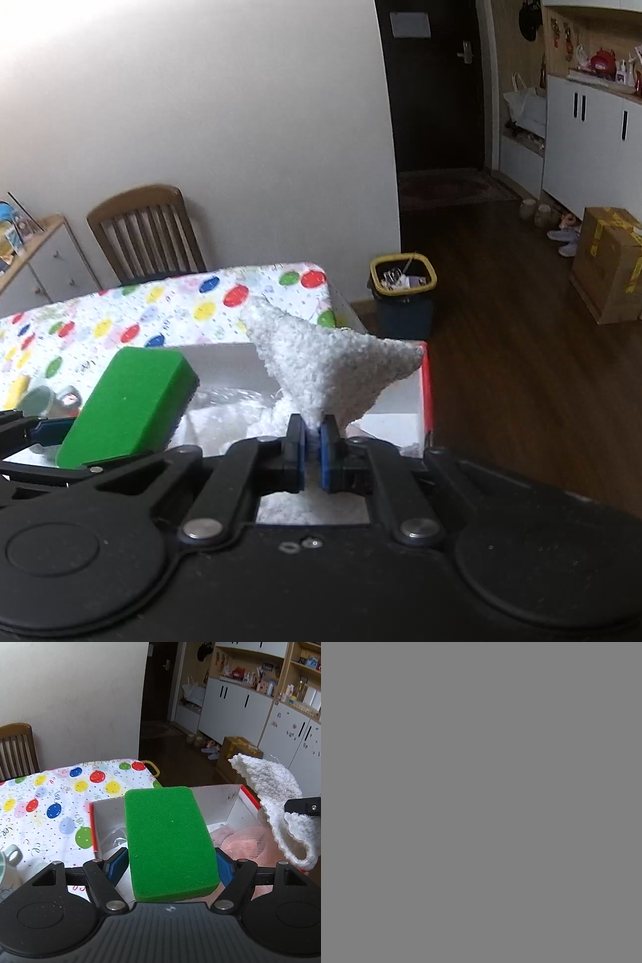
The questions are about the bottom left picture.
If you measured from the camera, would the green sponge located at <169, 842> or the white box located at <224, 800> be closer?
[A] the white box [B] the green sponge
B
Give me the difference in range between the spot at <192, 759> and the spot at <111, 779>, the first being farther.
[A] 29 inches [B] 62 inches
B
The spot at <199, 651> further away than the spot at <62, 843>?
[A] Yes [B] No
A
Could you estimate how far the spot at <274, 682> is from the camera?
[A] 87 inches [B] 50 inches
B
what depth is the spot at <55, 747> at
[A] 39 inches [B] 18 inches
A
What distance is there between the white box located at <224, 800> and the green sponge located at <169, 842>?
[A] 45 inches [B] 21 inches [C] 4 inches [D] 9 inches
D
